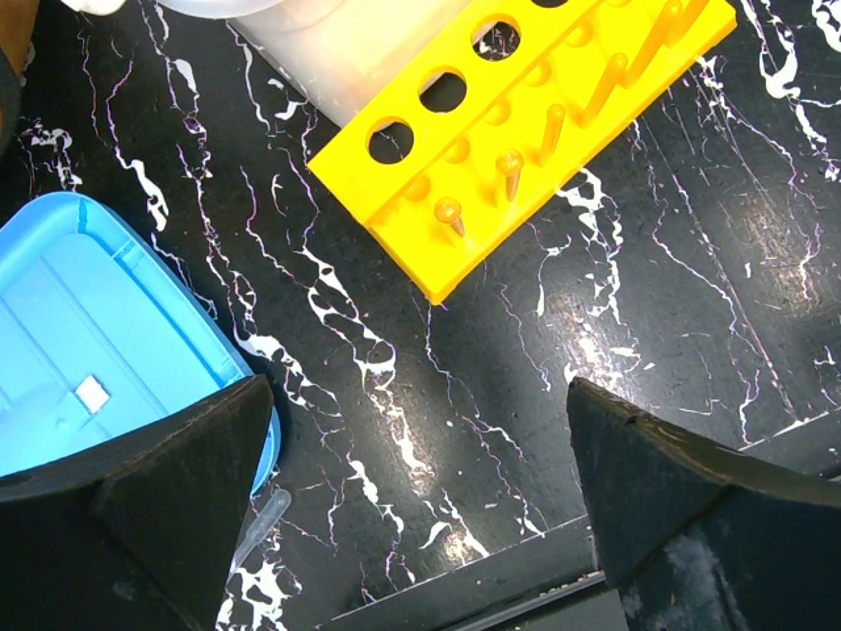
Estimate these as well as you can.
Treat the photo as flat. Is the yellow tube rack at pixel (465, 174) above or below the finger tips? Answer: Above
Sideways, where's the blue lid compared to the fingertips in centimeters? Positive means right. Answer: -20.0
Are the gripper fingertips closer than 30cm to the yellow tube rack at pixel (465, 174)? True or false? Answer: True
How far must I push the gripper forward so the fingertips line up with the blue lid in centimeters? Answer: 11.7
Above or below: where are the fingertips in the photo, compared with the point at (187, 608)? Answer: Above
